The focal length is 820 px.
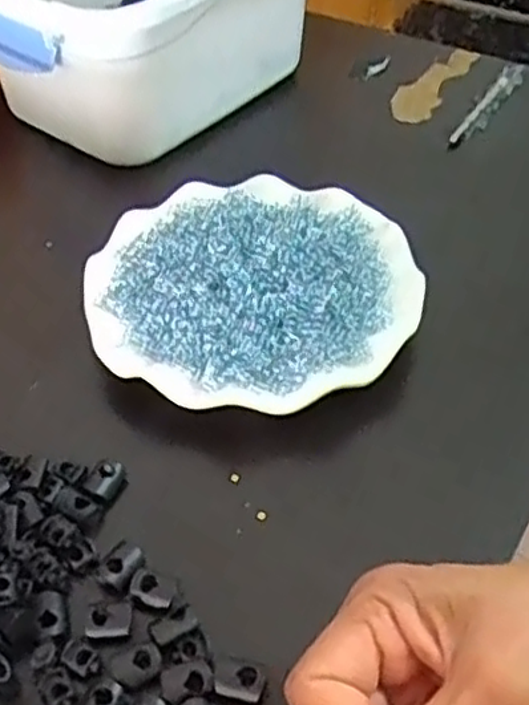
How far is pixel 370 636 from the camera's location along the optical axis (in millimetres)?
268

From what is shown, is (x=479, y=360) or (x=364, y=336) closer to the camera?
(x=364, y=336)

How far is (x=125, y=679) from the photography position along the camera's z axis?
0.322 meters

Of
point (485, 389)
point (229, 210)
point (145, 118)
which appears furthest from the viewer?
point (485, 389)

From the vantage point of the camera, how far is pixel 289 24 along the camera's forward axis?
60.1cm

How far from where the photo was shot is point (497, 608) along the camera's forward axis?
0.870ft

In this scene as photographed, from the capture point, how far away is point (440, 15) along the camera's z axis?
40.63 inches

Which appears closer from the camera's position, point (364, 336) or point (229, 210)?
point (364, 336)

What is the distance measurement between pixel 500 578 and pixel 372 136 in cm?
41.9

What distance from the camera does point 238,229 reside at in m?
0.460

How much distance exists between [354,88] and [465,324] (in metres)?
0.206

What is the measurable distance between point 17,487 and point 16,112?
0.331 meters

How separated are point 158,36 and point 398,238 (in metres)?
0.196

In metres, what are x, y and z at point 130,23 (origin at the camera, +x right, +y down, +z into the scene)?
(-0.079, -0.196, 0.479)

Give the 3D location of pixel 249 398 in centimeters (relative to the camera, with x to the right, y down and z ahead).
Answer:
(-0.8, 2.3, 40.1)

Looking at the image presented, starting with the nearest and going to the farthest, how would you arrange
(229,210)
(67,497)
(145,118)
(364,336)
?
(67,497) < (364,336) < (229,210) < (145,118)

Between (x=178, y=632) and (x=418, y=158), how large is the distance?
413 millimetres

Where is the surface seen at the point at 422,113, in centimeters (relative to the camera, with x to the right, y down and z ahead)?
(11.8, -17.9, 61.3)

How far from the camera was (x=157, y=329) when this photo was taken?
1.396 feet

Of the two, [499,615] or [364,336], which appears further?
[364,336]

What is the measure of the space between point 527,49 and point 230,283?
30.00 inches

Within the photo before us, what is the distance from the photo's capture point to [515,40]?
1009 mm

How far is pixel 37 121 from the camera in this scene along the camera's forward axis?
582mm
